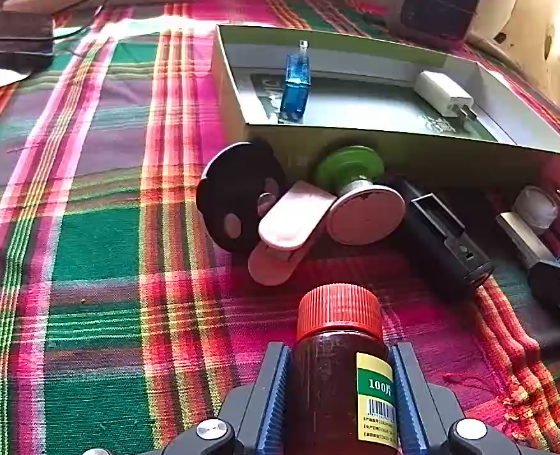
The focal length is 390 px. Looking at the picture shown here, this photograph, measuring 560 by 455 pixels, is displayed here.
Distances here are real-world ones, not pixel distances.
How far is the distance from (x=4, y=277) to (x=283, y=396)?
0.12m

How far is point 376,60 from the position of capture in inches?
11.77

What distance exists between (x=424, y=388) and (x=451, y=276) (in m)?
0.07

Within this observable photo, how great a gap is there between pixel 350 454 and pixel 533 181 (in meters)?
0.23

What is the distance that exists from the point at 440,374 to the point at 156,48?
309 millimetres

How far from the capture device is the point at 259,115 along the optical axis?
0.23 metres

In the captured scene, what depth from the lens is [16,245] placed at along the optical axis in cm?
14.4

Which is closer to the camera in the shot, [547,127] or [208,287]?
[208,287]

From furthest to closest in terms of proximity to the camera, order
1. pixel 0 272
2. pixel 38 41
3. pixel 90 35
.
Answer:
pixel 90 35
pixel 38 41
pixel 0 272

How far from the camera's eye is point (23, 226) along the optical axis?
15.1cm

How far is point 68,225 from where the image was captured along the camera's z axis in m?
0.16

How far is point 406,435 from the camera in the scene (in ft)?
0.26

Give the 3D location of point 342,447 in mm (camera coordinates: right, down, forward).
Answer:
(14, 53, 83)

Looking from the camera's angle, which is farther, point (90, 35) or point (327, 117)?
point (90, 35)

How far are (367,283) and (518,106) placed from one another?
239mm

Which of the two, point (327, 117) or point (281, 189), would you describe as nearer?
point (281, 189)

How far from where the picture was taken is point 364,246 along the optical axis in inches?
6.80

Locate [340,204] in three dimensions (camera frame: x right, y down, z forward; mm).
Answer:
(24, -9, 153)

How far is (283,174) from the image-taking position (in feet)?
0.56

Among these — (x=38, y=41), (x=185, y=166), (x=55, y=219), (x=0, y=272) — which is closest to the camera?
(x=0, y=272)

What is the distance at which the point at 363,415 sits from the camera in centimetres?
8.8

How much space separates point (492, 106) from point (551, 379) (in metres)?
0.26

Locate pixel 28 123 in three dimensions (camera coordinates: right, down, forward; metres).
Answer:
(-0.160, -0.067, 0.205)
